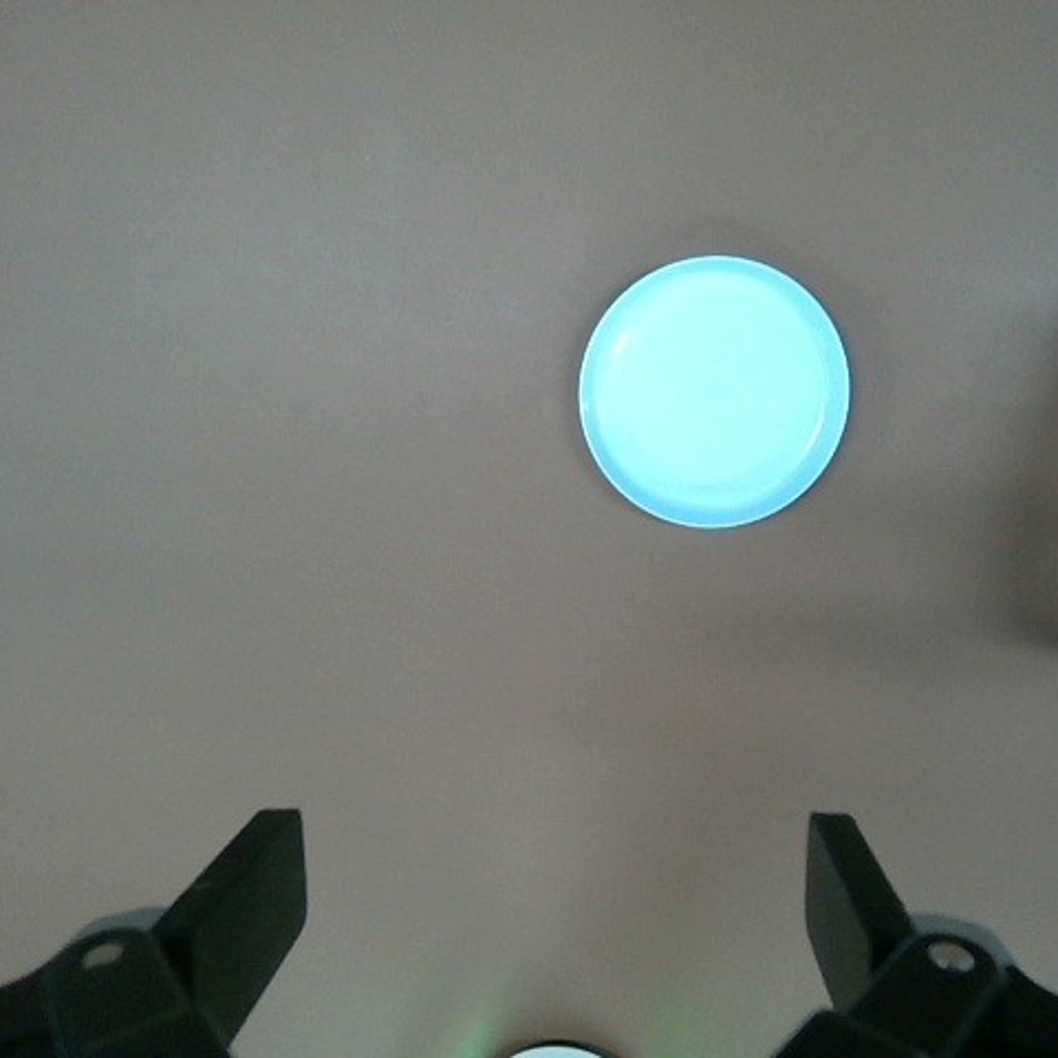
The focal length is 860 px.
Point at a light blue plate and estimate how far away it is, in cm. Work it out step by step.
Position in the image: (717, 380)
Edges: (715, 256), (715, 527)
Span in pixels = 527 − 256 = 271 px
Actual span ≈ 18.6 cm
Depth = focal length × actual span / span in pixels = 860 × 18.6 / 271 = 59.0 cm
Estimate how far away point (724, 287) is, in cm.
58.4
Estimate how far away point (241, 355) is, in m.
0.623
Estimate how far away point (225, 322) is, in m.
0.619
